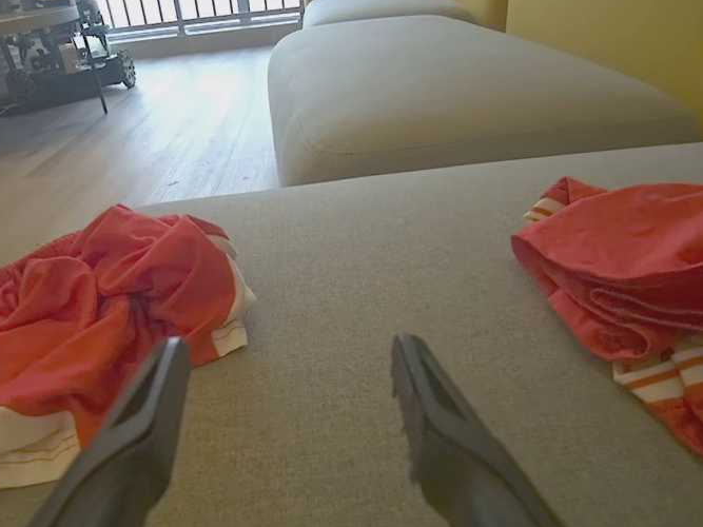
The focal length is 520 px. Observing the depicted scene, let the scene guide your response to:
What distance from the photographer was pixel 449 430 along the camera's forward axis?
0.080m

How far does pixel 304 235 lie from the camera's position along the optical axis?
0.390 meters

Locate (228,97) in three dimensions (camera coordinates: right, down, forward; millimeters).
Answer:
(-588, -789, 2465)

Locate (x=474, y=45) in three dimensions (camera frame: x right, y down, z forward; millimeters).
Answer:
(244, -438, 1112)

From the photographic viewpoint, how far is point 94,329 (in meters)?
0.245

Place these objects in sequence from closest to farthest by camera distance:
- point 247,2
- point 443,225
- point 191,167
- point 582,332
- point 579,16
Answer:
point 582,332 → point 443,225 → point 579,16 → point 191,167 → point 247,2

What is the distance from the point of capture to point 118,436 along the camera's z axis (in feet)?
0.221

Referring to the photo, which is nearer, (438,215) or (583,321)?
(583,321)

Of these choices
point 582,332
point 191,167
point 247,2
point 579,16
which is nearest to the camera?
point 582,332

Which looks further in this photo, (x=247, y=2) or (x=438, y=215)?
(x=247, y=2)

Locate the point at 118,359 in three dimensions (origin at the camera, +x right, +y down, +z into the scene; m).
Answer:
(-0.119, 0.049, 0.250)

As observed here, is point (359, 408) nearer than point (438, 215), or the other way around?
point (359, 408)

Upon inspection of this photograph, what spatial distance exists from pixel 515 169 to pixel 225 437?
364 mm

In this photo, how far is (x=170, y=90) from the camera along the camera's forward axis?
2734 millimetres

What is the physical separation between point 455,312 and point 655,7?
90.0 centimetres

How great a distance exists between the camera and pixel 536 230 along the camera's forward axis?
31.4 cm

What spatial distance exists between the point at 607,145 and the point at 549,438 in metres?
0.619

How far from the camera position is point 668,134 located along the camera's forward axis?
76.2 centimetres

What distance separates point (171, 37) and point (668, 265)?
4030 millimetres

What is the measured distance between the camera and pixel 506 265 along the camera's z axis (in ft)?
1.095

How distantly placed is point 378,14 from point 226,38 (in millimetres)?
2228

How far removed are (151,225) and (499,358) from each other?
8.58 inches

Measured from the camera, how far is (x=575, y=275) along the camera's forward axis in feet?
0.916
